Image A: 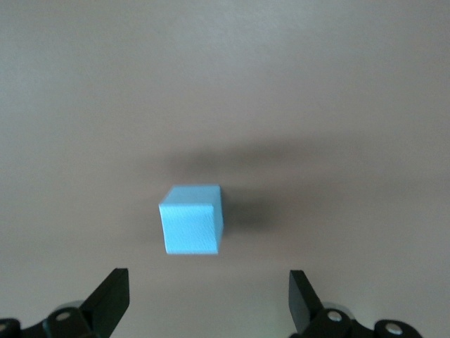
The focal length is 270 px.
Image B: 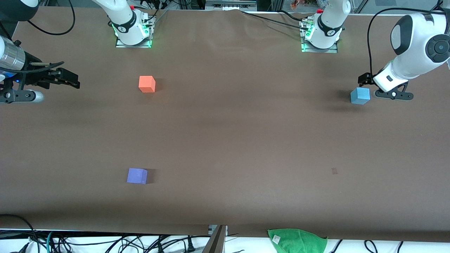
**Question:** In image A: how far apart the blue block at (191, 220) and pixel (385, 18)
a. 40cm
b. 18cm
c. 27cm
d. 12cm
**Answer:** c

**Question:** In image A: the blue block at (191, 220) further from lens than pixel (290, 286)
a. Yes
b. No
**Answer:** a

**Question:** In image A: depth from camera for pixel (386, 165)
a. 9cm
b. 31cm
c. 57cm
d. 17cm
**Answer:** b

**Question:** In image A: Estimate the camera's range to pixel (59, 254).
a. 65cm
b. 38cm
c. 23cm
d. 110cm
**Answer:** b

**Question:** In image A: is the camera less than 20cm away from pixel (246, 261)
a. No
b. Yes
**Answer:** a

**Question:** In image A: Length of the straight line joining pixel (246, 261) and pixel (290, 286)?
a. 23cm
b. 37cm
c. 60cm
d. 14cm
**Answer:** a

